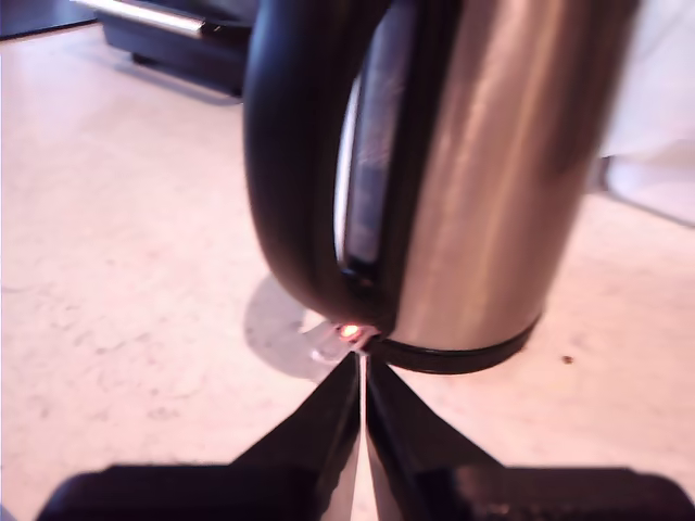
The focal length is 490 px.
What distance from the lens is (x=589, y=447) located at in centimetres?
26.0

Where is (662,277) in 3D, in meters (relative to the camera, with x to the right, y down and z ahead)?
(0.235, 0.013, 0.379)

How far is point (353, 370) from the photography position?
0.116 m

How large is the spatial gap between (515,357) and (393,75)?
19.5cm

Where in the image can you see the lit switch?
(348, 331)

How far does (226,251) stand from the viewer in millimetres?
372

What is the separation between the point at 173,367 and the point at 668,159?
0.413 meters

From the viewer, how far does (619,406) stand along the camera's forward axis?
0.282 m

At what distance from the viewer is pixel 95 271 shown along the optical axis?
1.130ft

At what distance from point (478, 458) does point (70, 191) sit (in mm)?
440

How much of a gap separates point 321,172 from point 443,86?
6.7 centimetres

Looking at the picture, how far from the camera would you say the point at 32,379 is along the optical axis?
272mm

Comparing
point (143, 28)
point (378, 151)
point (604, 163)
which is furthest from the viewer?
point (143, 28)

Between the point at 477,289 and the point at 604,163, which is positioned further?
the point at 604,163

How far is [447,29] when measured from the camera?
0.177 m

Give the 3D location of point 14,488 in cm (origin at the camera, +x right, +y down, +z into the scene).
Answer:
(-15.5, 10.5, 22.5)

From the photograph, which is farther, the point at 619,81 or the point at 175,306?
the point at 175,306

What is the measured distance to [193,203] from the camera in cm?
42.1
